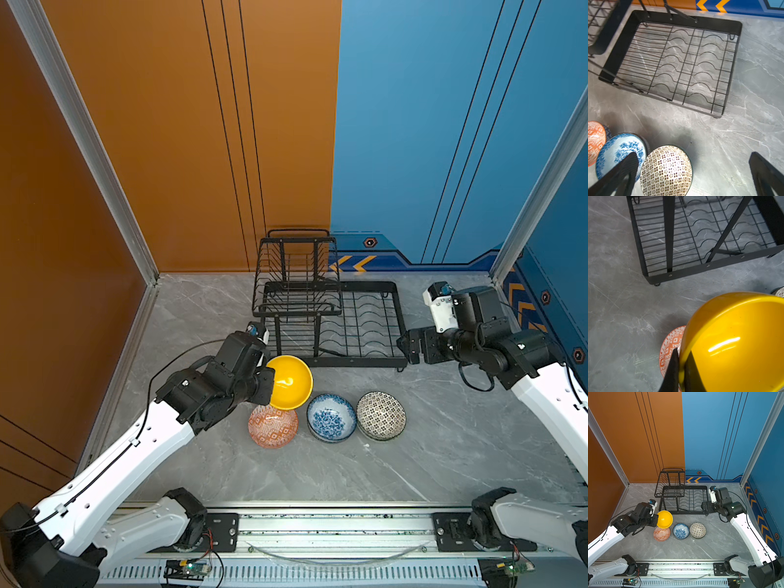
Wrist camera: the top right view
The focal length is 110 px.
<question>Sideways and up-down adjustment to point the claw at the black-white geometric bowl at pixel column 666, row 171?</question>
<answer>Slide 0.069 m to the left and 0.189 m down.</answer>
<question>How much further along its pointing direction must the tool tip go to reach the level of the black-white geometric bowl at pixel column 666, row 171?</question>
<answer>0.100 m more.</answer>
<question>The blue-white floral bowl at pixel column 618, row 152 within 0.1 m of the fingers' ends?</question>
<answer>no</answer>
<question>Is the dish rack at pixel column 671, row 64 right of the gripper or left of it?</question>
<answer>It's left for the dish rack at pixel column 671, row 64.</answer>
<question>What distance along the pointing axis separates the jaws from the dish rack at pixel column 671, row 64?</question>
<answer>Something like 0.344 m.</answer>
